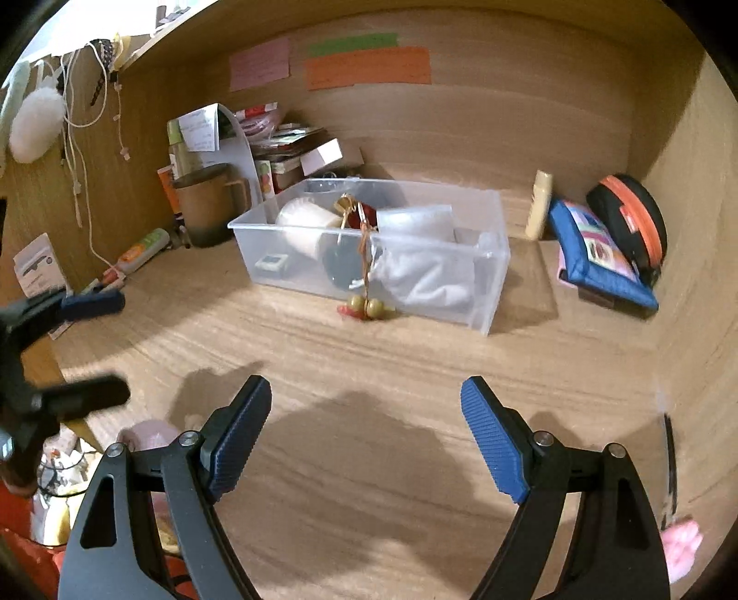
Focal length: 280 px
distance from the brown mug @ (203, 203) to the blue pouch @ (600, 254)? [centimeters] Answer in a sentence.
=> The real-world distance between the brown mug @ (203, 203) and the blue pouch @ (600, 254) is approximately 49.9 cm.
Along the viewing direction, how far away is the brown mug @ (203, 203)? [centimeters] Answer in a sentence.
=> From the lens, the brown mug @ (203, 203) is about 34.5 cm away.
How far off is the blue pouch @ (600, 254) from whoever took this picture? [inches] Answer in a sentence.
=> Looking through the camera, the blue pouch @ (600, 254) is about 8.3 in away.
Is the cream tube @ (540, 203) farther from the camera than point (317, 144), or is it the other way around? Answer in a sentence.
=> Of the cream tube @ (540, 203) and point (317, 144), the one with the larger depth is point (317, 144).
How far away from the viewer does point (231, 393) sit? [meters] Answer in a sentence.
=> In camera coordinates, point (231, 393) has a depth of 0.190 m.
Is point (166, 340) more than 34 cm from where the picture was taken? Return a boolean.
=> false
